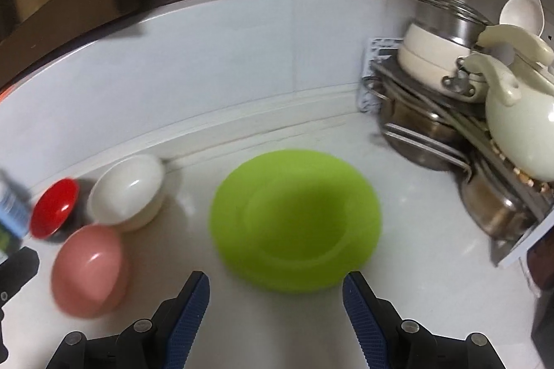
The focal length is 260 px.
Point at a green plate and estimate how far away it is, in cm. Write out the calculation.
Position in the image: (296, 218)
Opposite edges: (210, 220), (380, 220)
Span in pixels = 380 - 210 = 170 px
Actual span ≈ 21.0 cm
Depth = focal length · actual span / span in pixels = 260 · 21.0 / 170 = 32.1 cm
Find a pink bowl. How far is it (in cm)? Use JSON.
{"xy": [90, 269], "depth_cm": 27.1}
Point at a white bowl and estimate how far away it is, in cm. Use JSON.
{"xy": [125, 200], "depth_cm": 35.0}
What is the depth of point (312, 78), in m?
0.397
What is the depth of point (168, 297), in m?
0.267
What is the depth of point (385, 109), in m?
0.369
